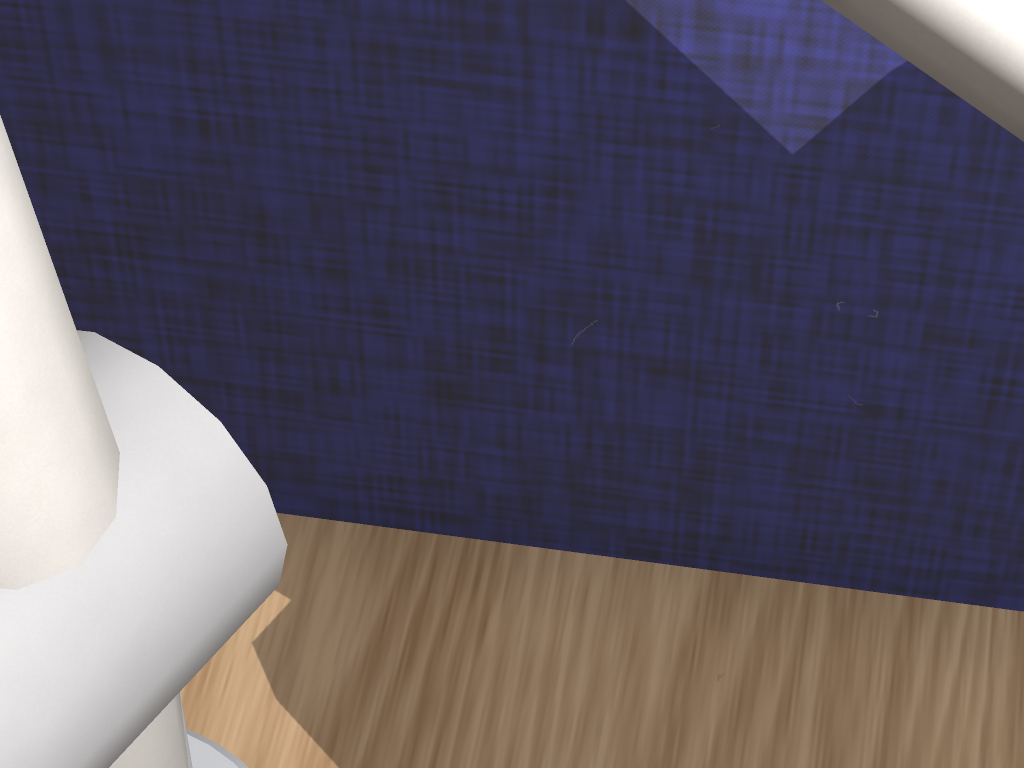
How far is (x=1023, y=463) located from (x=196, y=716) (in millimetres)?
305

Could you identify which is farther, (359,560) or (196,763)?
(359,560)

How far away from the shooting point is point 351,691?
3.150ft

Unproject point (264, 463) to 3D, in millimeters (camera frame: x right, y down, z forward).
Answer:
(-92, 30, 994)

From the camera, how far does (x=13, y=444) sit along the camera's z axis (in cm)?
67.4

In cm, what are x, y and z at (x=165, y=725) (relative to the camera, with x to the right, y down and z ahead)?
(-10.2, 10.0, 78.1)

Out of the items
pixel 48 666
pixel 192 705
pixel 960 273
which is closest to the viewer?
pixel 48 666

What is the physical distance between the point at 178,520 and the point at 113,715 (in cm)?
5.5

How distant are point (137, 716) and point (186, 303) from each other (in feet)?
0.768

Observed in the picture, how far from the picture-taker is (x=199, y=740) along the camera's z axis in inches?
35.60

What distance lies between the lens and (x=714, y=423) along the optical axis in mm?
935

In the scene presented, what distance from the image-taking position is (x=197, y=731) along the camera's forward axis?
0.949 metres

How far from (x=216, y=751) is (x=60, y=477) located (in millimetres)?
233

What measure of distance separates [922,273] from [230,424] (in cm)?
26.9

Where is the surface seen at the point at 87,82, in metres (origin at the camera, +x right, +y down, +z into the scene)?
(-0.137, -0.098, 0.864)

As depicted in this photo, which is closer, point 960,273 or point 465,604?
point 960,273

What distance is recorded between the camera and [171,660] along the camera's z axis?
2.408 feet

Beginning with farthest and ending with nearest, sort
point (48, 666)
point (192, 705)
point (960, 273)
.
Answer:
point (192, 705)
point (960, 273)
point (48, 666)

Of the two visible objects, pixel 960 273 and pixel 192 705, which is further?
pixel 192 705

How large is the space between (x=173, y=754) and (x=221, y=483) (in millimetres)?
102

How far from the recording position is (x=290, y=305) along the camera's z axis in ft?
3.041

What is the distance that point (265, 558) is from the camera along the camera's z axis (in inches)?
29.79

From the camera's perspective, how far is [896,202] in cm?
84.2
